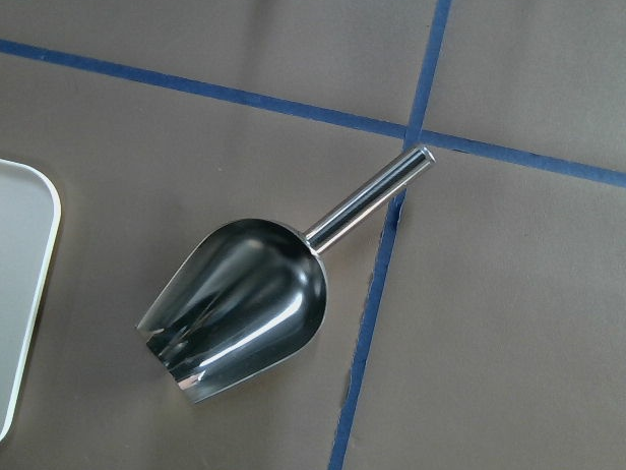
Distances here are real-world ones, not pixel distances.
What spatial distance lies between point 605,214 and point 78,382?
1.343 feet

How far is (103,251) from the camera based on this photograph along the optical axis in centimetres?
35.6

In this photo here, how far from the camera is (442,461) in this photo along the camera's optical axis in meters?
0.343

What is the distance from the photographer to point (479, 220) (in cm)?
34.4

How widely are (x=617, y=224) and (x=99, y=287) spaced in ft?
1.264

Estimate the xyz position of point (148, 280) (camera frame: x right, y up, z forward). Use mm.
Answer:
(-124, -34, 355)

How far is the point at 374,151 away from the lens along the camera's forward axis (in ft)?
1.141

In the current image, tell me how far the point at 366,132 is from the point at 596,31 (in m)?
0.182

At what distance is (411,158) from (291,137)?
10.1 cm

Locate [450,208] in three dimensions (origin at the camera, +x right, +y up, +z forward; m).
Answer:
(0.101, 0.020, 0.345)

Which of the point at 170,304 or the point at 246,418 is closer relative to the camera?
the point at 170,304

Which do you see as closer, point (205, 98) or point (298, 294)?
point (298, 294)

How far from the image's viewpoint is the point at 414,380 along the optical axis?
1.130 ft

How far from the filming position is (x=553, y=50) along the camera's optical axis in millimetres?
343

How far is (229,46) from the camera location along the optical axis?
1.163 ft

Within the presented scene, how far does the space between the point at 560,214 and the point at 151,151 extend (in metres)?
0.305

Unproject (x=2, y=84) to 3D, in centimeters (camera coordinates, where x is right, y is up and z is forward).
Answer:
(-24.1, 11.6, 36.1)

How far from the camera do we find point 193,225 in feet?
1.162

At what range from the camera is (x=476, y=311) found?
13.50 inches

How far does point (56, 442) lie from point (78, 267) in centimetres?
13.4
